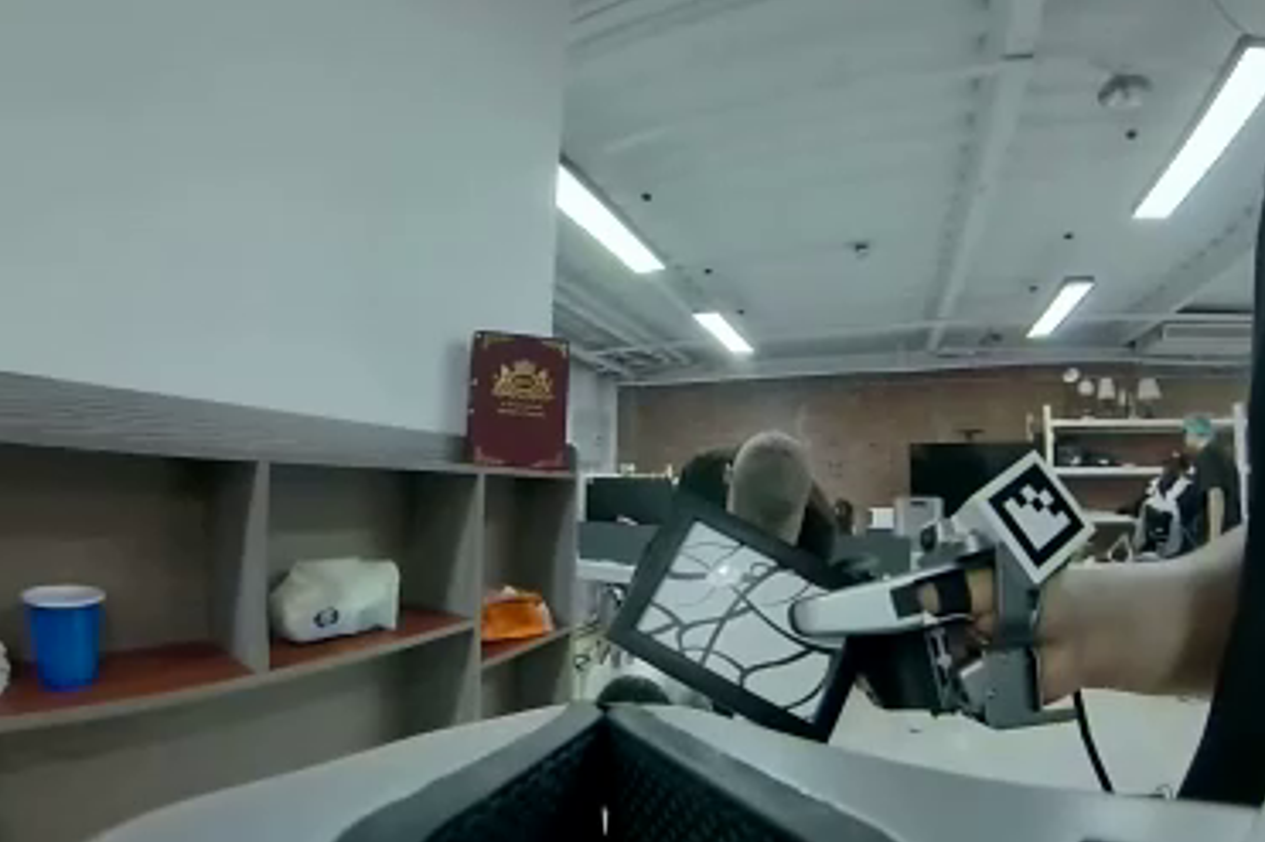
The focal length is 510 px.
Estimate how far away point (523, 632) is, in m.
0.807
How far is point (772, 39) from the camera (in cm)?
167.4
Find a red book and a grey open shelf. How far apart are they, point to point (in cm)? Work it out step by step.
Red book: at (513, 397), depth ≈ 83.4 cm
Grey open shelf: at (243, 581), depth ≈ 43.9 cm
Offset across the image ≈ 30.1 cm
Depth offset = 83.4 − 43.9 = 39.5 cm
Straight-line distance = √(offset across the image² + depth offset²) = √(30.1² + 39.5²) = 49.7 cm
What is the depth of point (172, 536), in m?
0.457
